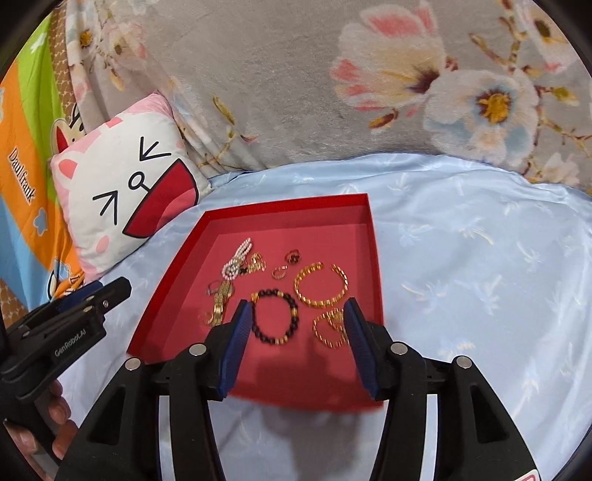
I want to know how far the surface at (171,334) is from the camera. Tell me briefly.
The surface at (171,334) has a depth from the camera of 24 centimetres.
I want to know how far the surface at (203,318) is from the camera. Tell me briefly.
The surface at (203,318) has a depth from the camera of 25 centimetres.
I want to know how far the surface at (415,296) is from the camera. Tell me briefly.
The surface at (415,296) has a depth from the camera of 21 centimetres.
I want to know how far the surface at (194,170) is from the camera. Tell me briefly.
The surface at (194,170) has a depth from the camera of 45 centimetres.
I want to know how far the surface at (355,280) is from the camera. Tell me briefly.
The surface at (355,280) has a depth from the camera of 24 centimetres.
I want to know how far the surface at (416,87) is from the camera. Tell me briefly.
The surface at (416,87) has a depth from the camera of 24 centimetres.
